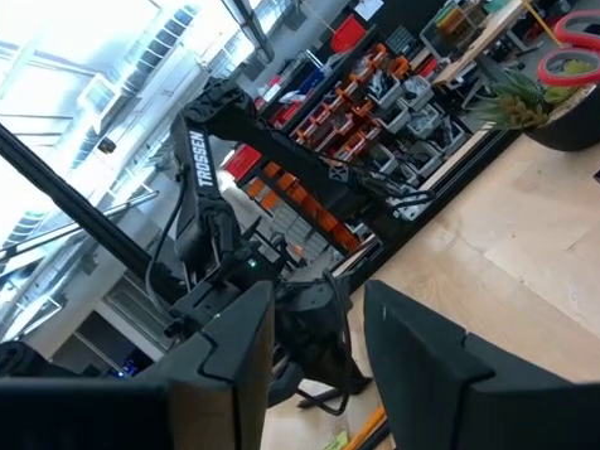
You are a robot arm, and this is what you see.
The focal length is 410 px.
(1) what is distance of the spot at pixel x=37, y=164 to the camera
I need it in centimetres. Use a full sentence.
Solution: The depth at the spot at pixel x=37, y=164 is 70 cm.
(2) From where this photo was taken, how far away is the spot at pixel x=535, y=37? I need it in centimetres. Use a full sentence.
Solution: The spot at pixel x=535, y=37 appears at a camera distance of 367 cm.
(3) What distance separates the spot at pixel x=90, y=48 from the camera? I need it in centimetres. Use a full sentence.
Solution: The depth of the spot at pixel x=90, y=48 is 355 cm.
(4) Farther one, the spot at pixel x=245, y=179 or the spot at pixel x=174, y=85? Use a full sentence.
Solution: Between the spot at pixel x=245, y=179 and the spot at pixel x=174, y=85, the greater distance from the camera belongs to the spot at pixel x=174, y=85.
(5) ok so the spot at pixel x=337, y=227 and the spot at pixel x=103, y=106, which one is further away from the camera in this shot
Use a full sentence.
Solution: Between the spot at pixel x=337, y=227 and the spot at pixel x=103, y=106, the greater distance from the camera belongs to the spot at pixel x=103, y=106.
